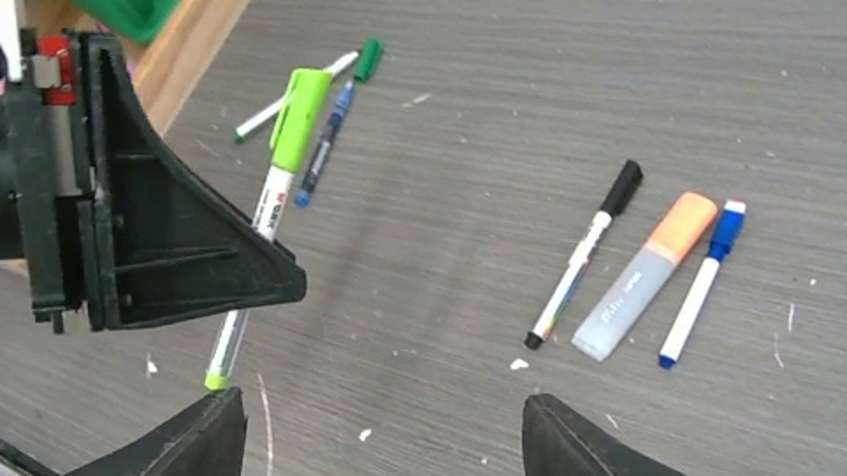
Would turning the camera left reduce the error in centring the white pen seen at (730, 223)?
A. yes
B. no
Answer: B.
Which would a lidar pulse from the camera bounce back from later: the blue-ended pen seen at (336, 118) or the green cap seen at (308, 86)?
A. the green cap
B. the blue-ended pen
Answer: B.
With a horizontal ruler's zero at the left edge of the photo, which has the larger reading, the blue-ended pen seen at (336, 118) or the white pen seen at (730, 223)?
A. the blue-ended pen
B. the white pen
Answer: B.
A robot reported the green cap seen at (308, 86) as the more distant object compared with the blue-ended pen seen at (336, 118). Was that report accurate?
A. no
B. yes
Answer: A.
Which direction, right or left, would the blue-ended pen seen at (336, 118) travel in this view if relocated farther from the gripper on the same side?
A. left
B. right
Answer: A.
